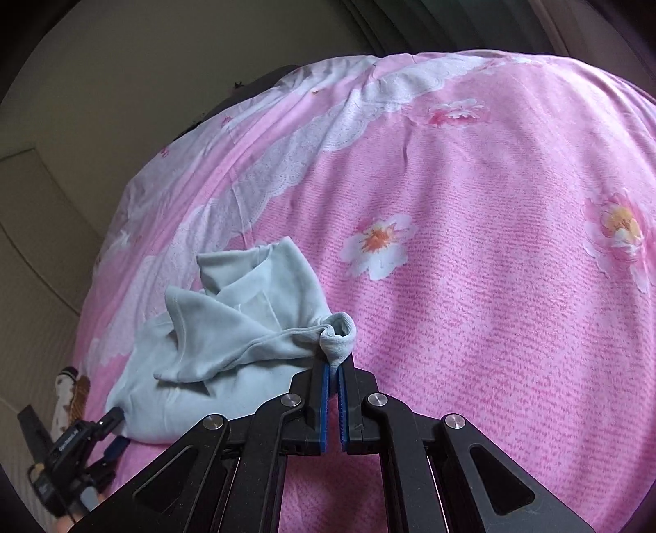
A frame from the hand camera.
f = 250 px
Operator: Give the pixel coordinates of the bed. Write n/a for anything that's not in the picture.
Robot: 472,287
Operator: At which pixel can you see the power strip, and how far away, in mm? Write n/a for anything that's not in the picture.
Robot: n/a
